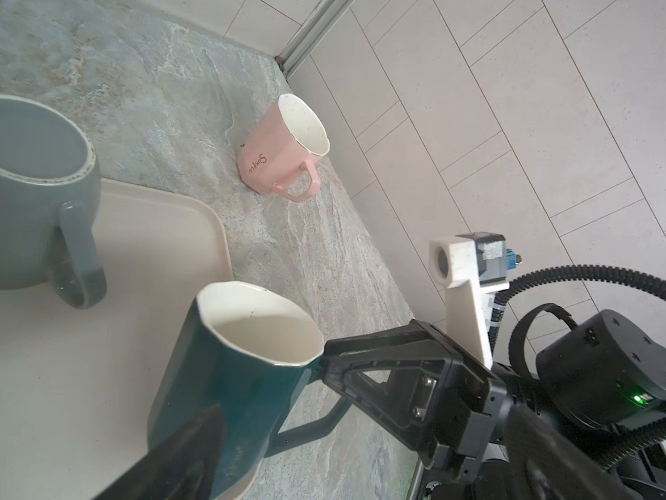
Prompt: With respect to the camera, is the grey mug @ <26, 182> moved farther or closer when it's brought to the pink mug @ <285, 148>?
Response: farther

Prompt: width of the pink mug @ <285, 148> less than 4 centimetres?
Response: no

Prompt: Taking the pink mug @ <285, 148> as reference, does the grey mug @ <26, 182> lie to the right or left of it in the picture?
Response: left

